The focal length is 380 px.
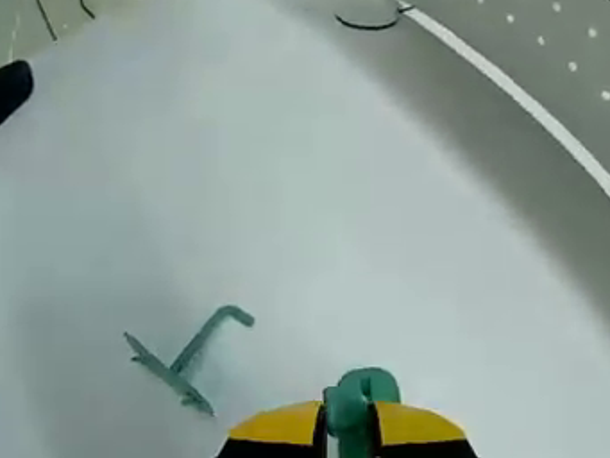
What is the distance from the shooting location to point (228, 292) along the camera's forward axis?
0.16 meters

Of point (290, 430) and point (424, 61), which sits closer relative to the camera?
point (290, 430)

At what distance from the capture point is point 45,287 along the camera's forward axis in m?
0.16

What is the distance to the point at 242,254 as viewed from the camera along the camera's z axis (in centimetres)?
16.6

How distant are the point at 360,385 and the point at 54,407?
0.14m

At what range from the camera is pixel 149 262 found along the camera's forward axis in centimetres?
16.5

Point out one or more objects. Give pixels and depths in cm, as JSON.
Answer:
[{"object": "loose green hook", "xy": [190, 355], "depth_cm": 13.5}]

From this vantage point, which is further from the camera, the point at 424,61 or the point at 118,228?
the point at 424,61

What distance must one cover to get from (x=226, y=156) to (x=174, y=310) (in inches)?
3.30

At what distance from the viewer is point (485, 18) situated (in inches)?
7.86

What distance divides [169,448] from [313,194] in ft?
0.43

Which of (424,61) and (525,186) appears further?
(424,61)

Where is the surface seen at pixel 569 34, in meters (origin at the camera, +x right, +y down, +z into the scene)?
(0.144, -0.110, 0.152)

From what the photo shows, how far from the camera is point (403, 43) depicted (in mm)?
241

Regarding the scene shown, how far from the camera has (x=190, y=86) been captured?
223 mm

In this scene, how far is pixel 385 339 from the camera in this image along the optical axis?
0.15 metres

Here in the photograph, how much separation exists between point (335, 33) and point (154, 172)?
16.1cm

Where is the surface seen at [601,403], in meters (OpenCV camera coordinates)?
(0.135, 0.083, 0.121)
